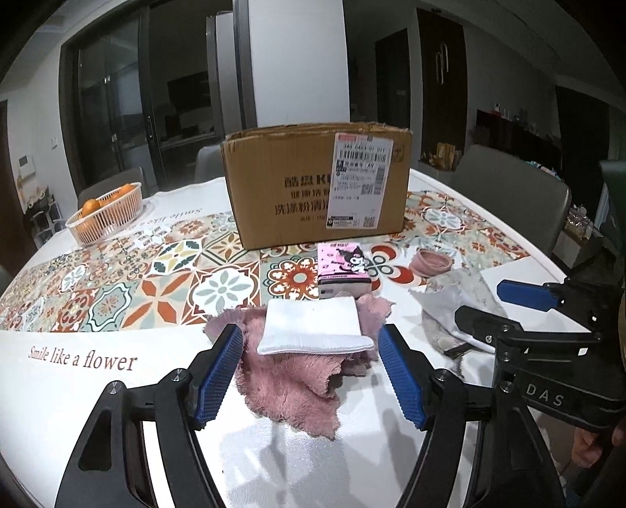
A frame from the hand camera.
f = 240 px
Depth estimate for the point at <337, 91>, please.
1: 0.381 m
2: 1.191 m
3: 0.557 m
4: 0.815 m
2
how far away is the point at <396, 251> from the camera in this shot
1: 0.572 m
2: 0.301 m
2
For this image, determine the depth of the point at <227, 128>.
1: 0.182 m
2: 0.356 m
3: 0.699 m
4: 1.371 m
4
